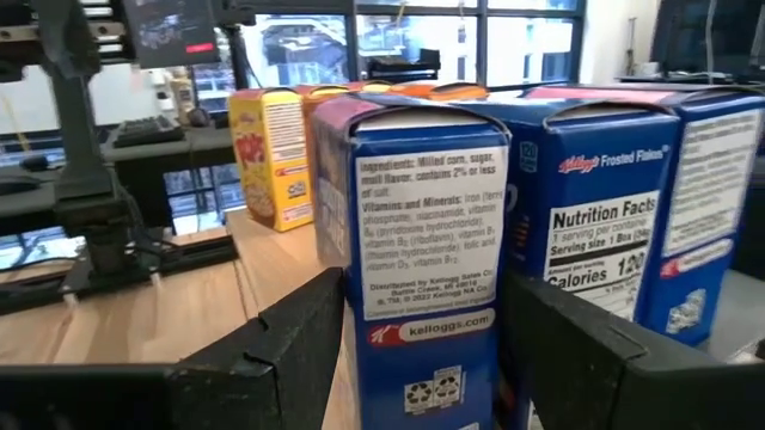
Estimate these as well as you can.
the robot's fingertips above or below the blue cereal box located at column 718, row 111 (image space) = below
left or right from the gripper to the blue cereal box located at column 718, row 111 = right
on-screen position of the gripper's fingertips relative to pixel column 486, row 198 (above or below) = below
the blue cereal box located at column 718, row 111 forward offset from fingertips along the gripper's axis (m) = 0.015
